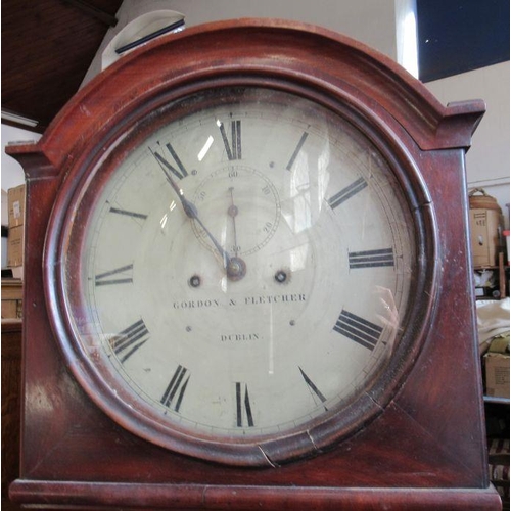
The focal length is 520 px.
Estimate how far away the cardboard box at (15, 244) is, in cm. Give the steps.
Opposite edges: (15, 226), (15, 267)
Physical size ≈ 15.8 cm
Size in pixels = 267 - 226 = 41 px
Depth = focal length · physical size / size in pixels = 520 · 15.8 / 41 = 200.4 cm
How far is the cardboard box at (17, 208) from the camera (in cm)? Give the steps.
Opposite edges: (16, 186), (16, 226)
Physical size ≈ 14.6 cm
Size in pixels = 226 - 186 = 40 px
Depth = focal length · physical size / size in pixels = 520 · 14.6 / 40 = 189.8 cm
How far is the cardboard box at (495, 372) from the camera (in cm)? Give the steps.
Opposite edges: (497, 352), (496, 397)
Physical size ≈ 15.5 cm
Size in pixels = √((497 - 496)² + (397 - 352)²) = 45 px
Depth = focal length · physical size / size in pixels = 520 · 15.5 / 45 = 179.1 cm
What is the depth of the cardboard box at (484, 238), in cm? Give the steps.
Opposite edges: (483, 208), (486, 268)
Physical size ≈ 34.3 cm
Size in pixels = √((486 - 483)² + (268 - 208)²) = 60 px
Depth = focal length · physical size / size in pixels = 520 · 34.3 / 60 = 297.3 cm
